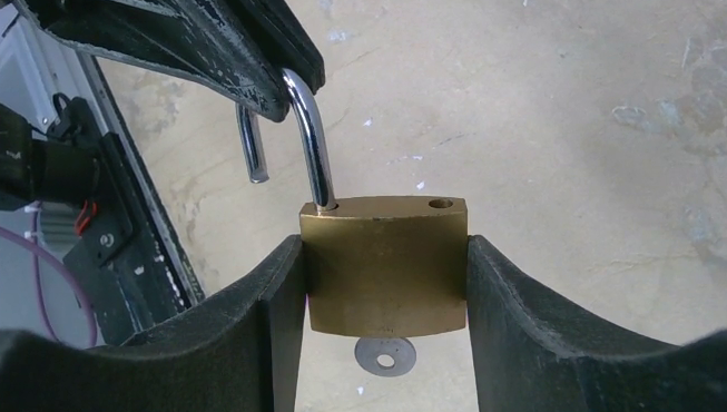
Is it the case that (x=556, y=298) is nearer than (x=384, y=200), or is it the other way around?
(x=556, y=298)

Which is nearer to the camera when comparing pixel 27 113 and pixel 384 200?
pixel 384 200

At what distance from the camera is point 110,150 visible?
538 mm

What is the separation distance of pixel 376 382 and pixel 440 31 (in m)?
0.277

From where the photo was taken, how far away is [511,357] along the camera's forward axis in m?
0.083

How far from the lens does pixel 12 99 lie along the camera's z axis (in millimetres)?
654

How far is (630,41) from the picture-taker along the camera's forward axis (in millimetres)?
307

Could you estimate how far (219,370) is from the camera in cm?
6.7

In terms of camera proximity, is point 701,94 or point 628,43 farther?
point 628,43

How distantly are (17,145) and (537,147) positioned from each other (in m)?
0.449

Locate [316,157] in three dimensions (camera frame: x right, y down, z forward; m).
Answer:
(-0.013, -0.014, 0.140)

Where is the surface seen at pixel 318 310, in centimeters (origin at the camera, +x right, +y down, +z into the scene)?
(-1.3, 3.1, 14.5)

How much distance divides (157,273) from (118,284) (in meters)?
0.054

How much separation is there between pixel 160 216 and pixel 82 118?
16.9cm

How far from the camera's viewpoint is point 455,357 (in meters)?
0.345

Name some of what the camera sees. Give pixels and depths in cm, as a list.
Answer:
- brass padlock (384, 265): 13.8 cm

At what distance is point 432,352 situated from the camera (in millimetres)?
354

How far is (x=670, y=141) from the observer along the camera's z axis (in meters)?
0.291
